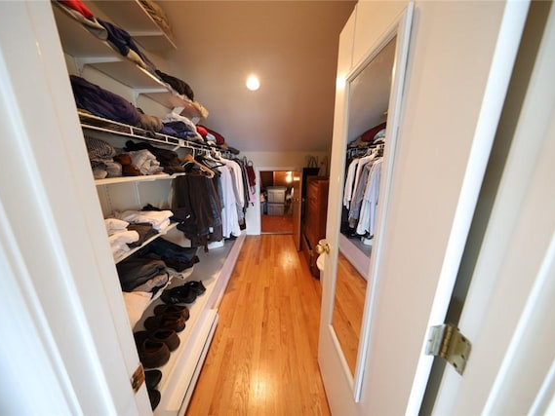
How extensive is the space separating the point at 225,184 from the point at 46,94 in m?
1.94

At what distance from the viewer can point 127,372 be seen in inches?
18.1

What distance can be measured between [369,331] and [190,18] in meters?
2.35

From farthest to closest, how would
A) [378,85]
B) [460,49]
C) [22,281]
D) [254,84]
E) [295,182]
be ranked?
[295,182] → [254,84] → [378,85] → [460,49] → [22,281]

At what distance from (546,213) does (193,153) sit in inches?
87.0

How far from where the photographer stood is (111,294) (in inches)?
16.6

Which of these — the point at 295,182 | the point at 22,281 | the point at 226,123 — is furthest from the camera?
the point at 295,182

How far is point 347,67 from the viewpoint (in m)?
0.90

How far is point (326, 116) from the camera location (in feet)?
8.60

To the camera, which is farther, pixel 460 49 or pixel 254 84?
pixel 254 84

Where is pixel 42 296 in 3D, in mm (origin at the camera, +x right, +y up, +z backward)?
(-378, -142, -291)

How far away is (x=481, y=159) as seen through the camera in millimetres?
367

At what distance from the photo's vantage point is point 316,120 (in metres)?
2.69

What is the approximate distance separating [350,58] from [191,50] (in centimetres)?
162

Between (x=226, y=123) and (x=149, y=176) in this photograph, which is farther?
(x=226, y=123)

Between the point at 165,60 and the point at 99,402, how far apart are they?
95.5 inches

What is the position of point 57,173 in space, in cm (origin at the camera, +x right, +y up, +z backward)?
(-37, 6, -31)

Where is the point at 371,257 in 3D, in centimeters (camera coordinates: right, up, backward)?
(34, -18, -72)

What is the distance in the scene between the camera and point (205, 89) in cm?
214

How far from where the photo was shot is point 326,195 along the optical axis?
7.32ft

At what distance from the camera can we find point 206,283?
1854 millimetres

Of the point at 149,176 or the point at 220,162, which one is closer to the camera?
the point at 149,176

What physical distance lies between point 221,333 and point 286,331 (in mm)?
567
